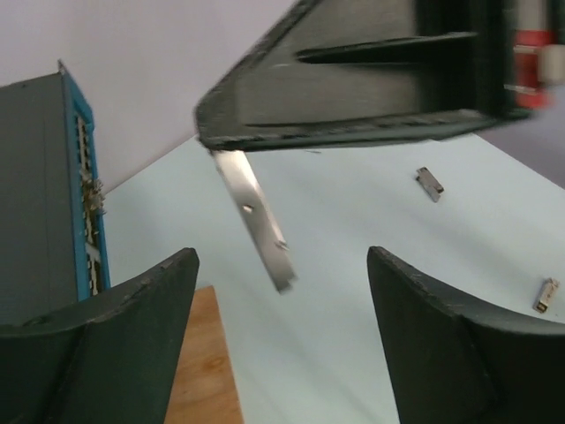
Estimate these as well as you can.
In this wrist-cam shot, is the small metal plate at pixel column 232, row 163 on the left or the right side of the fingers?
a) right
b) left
b) left
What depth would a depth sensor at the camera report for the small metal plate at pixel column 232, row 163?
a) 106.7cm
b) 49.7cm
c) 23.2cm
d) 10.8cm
d) 10.8cm
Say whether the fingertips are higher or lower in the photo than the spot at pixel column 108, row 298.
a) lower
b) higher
b) higher
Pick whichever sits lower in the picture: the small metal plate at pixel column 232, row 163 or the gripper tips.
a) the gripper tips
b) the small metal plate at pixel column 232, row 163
a) the gripper tips
